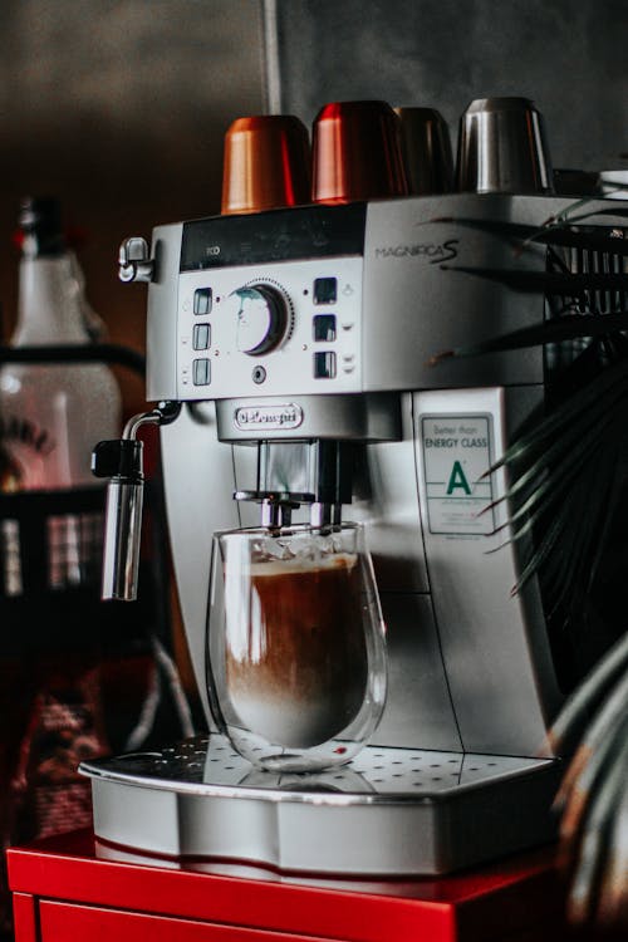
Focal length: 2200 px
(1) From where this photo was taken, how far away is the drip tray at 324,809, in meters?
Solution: 1.093 m.
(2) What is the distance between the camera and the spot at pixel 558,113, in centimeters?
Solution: 137.7 cm.
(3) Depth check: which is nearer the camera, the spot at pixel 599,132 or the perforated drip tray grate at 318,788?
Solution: The perforated drip tray grate at 318,788.
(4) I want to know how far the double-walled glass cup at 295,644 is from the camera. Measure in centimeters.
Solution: 112.4 cm.
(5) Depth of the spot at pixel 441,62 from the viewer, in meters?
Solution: 1.411 m.
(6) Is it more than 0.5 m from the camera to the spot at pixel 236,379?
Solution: Yes.
